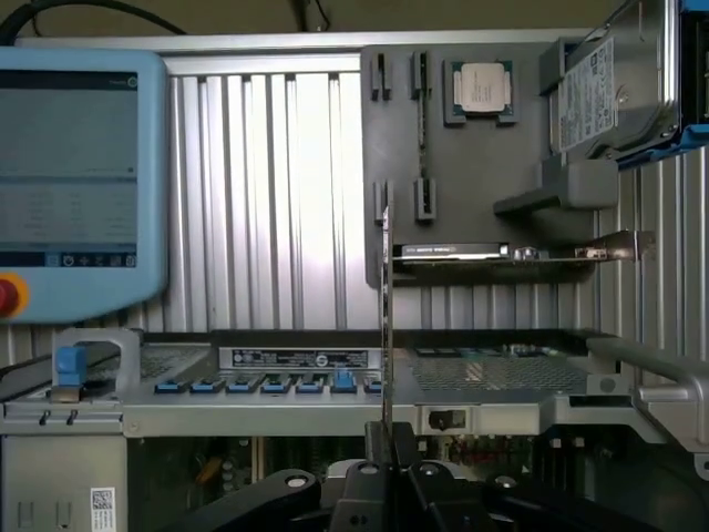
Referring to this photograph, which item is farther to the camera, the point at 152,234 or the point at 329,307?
the point at 329,307

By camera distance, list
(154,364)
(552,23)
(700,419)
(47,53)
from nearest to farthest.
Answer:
1. (700,419)
2. (154,364)
3. (47,53)
4. (552,23)

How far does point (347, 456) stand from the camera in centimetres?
38.4

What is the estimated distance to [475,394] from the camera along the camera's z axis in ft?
0.824

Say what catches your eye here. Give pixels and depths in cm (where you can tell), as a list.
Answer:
- drive (604, 93): 30.2 cm
- CPU (484, 85): 37.5 cm
- grey holder (465, 233): 39.1 cm
- ram (386, 321)
- blue pendant (79, 167): 36.2 cm

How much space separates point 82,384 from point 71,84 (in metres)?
0.264

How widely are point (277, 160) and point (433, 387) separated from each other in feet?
0.811

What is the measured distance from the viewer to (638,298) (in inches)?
15.94

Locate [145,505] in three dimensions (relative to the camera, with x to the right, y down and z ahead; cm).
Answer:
(-12.4, 14.0, 25.7)

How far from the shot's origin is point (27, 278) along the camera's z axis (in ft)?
1.175

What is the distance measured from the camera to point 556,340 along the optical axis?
1.253ft

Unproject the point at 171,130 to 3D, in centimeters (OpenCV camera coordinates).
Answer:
(-16.6, -12.8, 39.3)

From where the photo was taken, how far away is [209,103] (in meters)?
0.394

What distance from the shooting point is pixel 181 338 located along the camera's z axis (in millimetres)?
392

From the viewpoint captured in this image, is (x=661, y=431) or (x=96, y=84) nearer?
(x=661, y=431)

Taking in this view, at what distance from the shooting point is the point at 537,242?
0.393 meters

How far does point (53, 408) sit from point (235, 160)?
24.6cm

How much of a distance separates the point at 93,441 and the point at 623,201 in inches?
17.93
